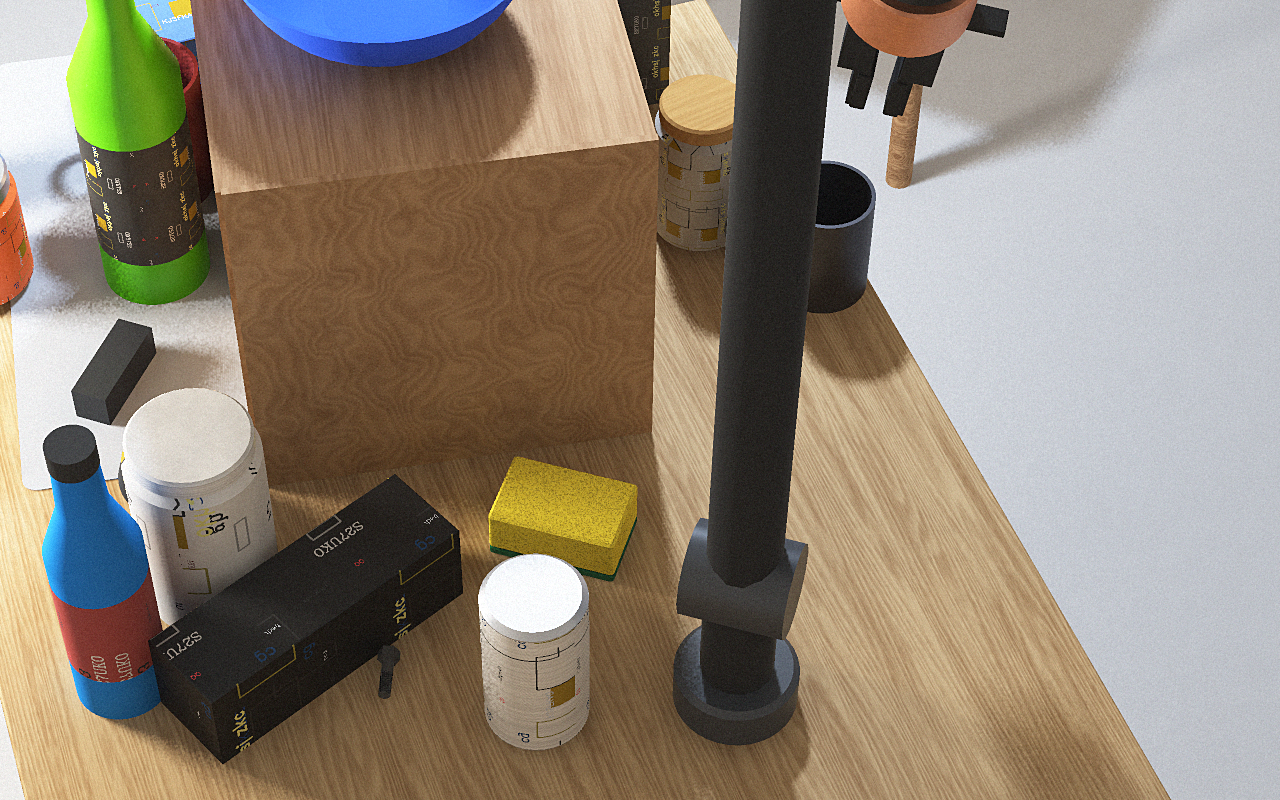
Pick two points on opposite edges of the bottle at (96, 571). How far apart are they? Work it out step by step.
True size: about 5.9 cm
Edges: (49, 583), (147, 559)
Apparent size = sqrt((147 - 49)^2 + (583 - 559)^2) = 101 px
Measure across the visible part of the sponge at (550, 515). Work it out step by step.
True size: about 9.1 cm
Edges: (495, 501), (630, 535)
Apparent size = sqrt((630 - 495)^2 + (535 - 501)^2) = 139 px
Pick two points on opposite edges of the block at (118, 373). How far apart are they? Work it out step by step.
True size: about 3.4 cm
Edges: (93, 358), (135, 384)
Apparent size = sqrt((135 - 93)^2 + (384 - 358)^2) = 49 px
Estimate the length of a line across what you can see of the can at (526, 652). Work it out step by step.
True size: about 6.4 cm
Edges: (481, 653), (588, 651)
Apparent size = sqrt((588 - 481)^2 + (653 - 651)^2) = 107 px
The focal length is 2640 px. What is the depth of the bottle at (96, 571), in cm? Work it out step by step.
Depth = focal length * true size / apparent size = 2640 * 5.9 / 101 = 154.2 cm
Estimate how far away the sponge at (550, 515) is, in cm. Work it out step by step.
Depth = focal length * true size / apparent size = 2640 * 9.1 / 139 = 172.8 cm
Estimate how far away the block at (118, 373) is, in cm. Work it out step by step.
Depth = focal length * true size / apparent size = 2640 * 3.4 / 49 = 183.2 cm
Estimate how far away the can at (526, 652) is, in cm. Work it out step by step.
Depth = focal length * true size / apparent size = 2640 * 6.4 / 107 = 157.9 cm
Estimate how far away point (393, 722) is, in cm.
165.5
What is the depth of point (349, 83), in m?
1.64
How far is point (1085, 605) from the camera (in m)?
2.48
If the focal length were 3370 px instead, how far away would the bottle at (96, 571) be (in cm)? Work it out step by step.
Depth = focal length * true size / apparent size = 3370 * 5.9 / 101 = 196.9 cm
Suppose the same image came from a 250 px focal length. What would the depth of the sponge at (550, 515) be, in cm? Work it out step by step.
Depth = focal length * true size / apparent size = 250 * 9.1 / 139 = 16.4 cm
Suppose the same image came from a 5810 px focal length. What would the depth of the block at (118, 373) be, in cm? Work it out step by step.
Depth = focal length * true size / apparent size = 5810 * 3.4 / 49 = 403.1 cm
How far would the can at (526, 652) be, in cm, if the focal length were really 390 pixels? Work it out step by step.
Depth = focal length * true size / apparent size = 390 * 6.4 / 107 = 23.3 cm
